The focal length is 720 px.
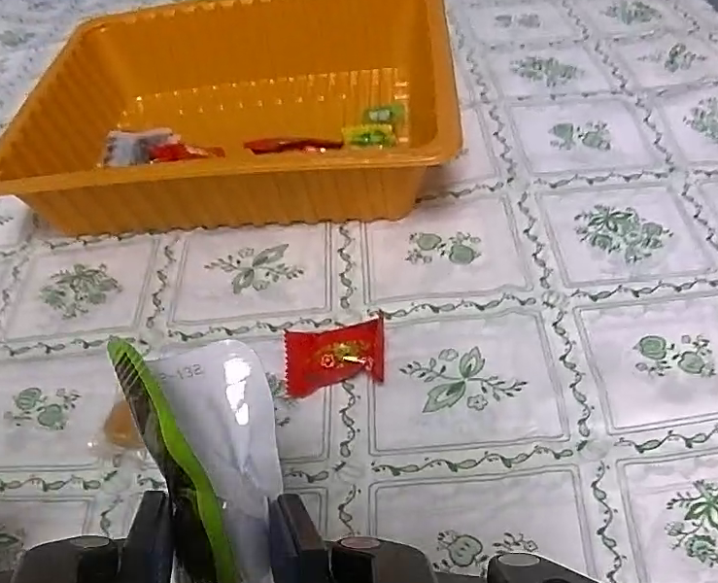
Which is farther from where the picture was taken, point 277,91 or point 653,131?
point 277,91

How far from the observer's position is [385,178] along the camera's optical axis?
36.9 centimetres

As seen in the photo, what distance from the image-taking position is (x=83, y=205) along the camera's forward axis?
0.395 metres

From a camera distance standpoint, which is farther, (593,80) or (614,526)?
(593,80)

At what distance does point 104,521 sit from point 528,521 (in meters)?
0.173

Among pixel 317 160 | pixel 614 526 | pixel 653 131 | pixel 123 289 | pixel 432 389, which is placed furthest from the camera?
pixel 653 131

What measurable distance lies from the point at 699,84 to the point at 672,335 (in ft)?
0.776

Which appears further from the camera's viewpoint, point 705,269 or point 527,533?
point 705,269

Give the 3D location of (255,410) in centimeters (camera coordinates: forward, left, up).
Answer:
(14.3, 2.0, -2.4)

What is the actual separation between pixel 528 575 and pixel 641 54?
1.658 feet

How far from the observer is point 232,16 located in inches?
19.45

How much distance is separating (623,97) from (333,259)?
238 millimetres

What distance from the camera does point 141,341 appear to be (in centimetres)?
35.7

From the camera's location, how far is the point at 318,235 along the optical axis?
15.80 inches

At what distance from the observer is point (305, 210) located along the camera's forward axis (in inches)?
15.57

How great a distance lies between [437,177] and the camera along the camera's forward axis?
42.4 centimetres

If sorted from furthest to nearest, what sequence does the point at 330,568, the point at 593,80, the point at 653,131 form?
the point at 593,80
the point at 653,131
the point at 330,568

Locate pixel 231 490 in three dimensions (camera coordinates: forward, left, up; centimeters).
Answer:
(13.5, 2.4, -3.8)

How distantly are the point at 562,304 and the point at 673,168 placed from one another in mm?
137

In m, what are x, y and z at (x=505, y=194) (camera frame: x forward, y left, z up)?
(0.405, -0.084, 0.054)

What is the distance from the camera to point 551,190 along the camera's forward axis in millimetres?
403

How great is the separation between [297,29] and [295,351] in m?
0.273

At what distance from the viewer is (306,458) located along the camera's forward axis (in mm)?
297
